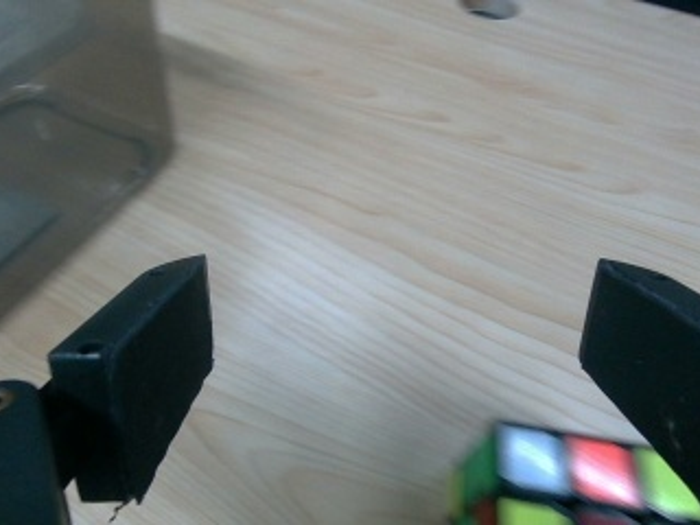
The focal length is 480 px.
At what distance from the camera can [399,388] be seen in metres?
0.192

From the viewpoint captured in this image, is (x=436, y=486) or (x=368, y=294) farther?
(x=368, y=294)

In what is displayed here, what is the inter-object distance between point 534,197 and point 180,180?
19.2cm

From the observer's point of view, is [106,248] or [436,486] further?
[106,248]

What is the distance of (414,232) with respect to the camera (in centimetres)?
24.0

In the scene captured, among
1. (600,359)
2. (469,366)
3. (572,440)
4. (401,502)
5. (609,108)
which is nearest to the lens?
(600,359)

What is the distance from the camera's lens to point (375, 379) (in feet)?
0.634

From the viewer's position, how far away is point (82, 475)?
0.064 meters

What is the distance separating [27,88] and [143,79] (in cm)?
6.9

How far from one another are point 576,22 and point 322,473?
0.394 metres

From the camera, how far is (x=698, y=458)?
0.065 metres

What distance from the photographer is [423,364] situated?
19.8 cm

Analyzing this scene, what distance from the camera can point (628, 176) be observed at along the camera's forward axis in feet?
0.901

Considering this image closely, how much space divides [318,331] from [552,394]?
10.0cm

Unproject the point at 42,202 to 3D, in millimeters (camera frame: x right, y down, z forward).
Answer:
(-155, -30, 239)

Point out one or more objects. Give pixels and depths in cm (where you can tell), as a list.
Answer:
- smoky clear container (5, 143)
- wooden table (456, 165): 27.2 cm
- colour cube (569, 473): 12.1 cm

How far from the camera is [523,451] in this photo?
0.406ft

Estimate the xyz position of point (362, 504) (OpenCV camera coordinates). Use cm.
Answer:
(0.4, 8.5, 16.6)
